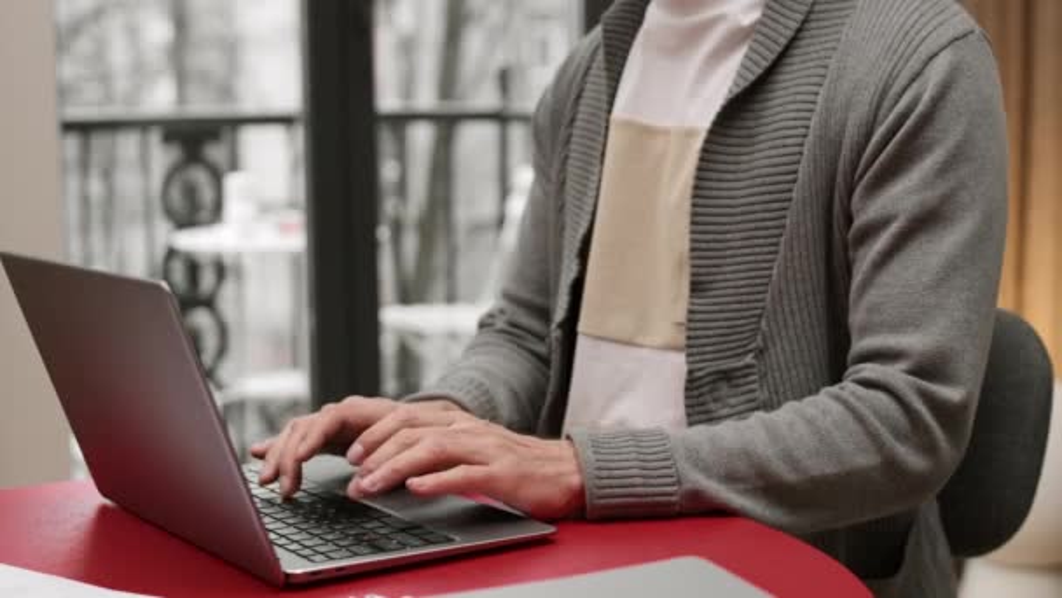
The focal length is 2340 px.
Is the separation between the laptop keyboard at (334,525) and the camera under 0.95 m? (Y/N)
N.
Is the separation between pixel (921,154) and the camera under 3.7 m? (Y/N)
Y.
Is the separation between pixel (647,72) and the camera under 5.4 m? (Y/N)
Y.
Is the separation between pixel (757,105) and the camera under 3 m? (Y/N)
Y.
Is the separation between pixel (530,233) and the camera under 5 m? (Y/N)
Y.
Checking: how far is the laptop keyboard at (334,525) from pixel (921,154) in m? Round it. Tell me briefly.
Around 0.6 m, point to point.
Find the real distance, not the image one, between pixel (530,233) and pixel (757,105). I need it in m. Round it. Tell me briefly.
About 0.4 m, straight-line.
